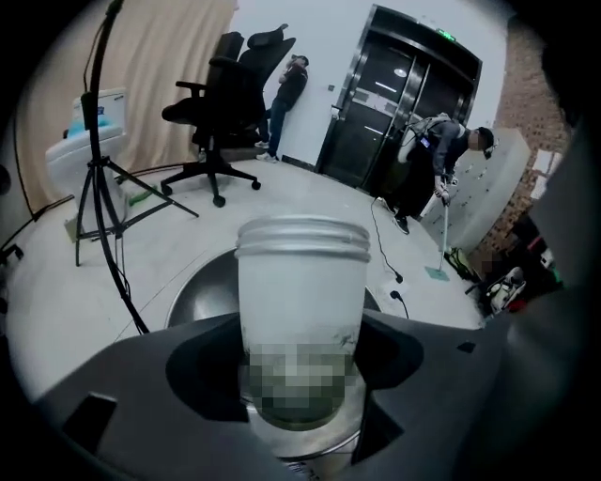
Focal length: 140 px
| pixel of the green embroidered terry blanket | green embroidered terry blanket not found |
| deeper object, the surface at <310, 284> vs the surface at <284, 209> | the surface at <284, 209> |
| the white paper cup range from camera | 0.059 m |
